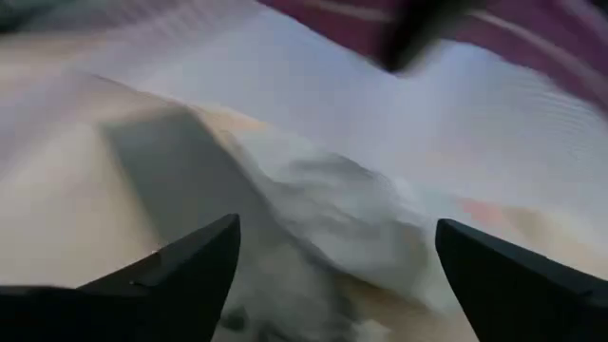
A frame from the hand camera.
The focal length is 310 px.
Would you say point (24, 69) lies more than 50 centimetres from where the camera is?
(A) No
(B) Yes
A
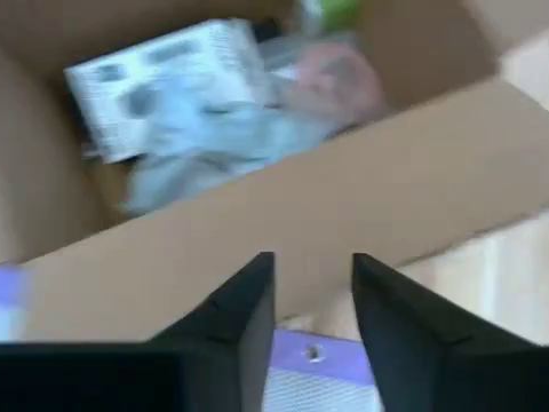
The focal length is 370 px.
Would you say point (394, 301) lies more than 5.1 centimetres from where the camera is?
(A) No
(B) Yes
B
